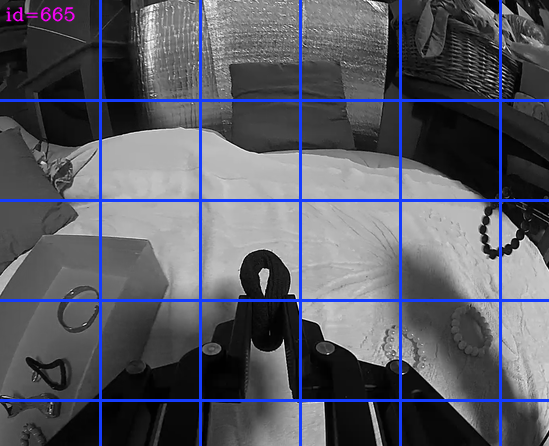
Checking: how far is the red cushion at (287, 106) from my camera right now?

729 mm

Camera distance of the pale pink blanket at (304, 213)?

354 mm

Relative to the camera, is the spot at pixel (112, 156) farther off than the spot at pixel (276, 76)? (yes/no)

No

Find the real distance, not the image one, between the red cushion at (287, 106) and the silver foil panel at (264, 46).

300 mm

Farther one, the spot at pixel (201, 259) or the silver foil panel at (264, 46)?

The silver foil panel at (264, 46)

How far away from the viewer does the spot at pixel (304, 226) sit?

327 mm

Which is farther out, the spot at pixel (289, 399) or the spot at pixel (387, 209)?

The spot at pixel (387, 209)

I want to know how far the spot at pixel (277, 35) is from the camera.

719 mm

